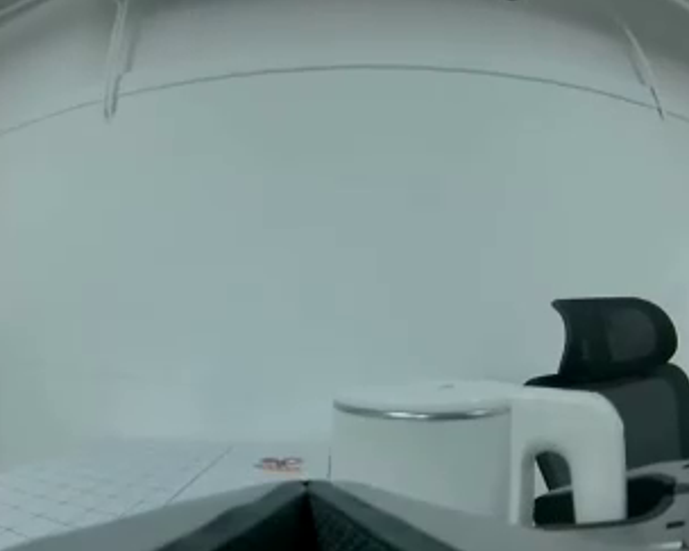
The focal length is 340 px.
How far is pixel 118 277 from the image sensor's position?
0.99 metres

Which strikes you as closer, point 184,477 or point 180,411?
point 184,477

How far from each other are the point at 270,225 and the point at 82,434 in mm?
957

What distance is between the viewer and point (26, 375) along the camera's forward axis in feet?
2.92

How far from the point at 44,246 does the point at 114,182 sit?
0.37 meters

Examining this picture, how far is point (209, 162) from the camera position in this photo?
109.9 cm

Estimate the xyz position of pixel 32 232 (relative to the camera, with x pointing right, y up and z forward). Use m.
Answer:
(-1.186, 0.203, 1.009)

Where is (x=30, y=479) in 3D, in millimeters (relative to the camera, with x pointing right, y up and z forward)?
(-647, -410, 455)

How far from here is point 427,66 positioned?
1.23 m

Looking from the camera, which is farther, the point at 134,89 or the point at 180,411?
the point at 134,89

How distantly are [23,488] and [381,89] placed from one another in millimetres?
1536

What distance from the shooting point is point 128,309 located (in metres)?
0.97

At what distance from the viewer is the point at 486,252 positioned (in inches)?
42.78

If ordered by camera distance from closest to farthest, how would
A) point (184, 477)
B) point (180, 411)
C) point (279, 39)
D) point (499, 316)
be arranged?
point (184, 477)
point (180, 411)
point (499, 316)
point (279, 39)

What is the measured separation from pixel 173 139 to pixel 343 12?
89.1cm

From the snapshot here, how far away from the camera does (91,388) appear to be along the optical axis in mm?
907

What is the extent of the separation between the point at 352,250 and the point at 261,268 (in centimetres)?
28.6

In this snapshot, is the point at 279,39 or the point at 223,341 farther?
the point at 279,39

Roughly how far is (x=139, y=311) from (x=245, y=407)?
0.47m

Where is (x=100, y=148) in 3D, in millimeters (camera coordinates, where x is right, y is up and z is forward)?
(-916, 516, 1096)

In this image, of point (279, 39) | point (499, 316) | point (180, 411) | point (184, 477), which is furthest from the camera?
point (279, 39)

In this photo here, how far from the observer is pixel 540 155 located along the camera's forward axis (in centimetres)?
118.3

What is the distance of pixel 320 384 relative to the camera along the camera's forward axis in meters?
0.97
